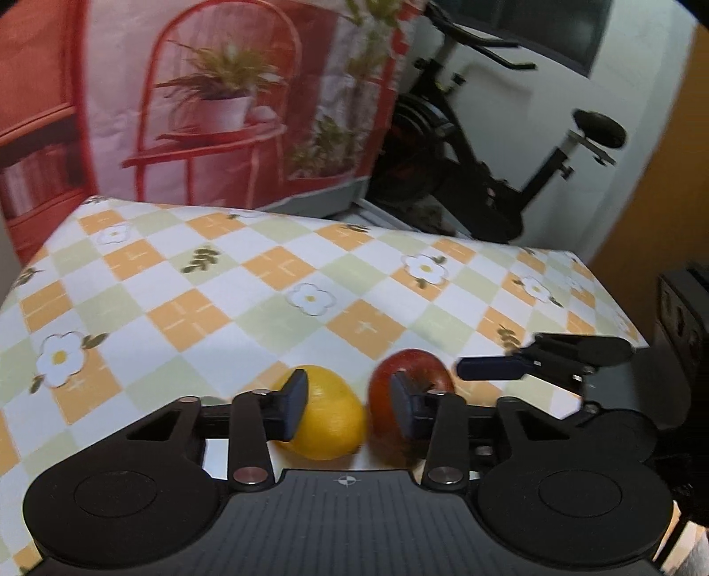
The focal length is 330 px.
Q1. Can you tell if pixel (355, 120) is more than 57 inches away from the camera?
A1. no

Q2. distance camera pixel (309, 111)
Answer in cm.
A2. 84.4

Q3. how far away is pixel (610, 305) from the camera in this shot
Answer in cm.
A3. 46.6

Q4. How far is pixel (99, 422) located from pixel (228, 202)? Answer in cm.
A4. 75.8

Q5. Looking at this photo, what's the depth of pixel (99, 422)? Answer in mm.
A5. 176

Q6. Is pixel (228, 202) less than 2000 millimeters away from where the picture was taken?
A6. yes

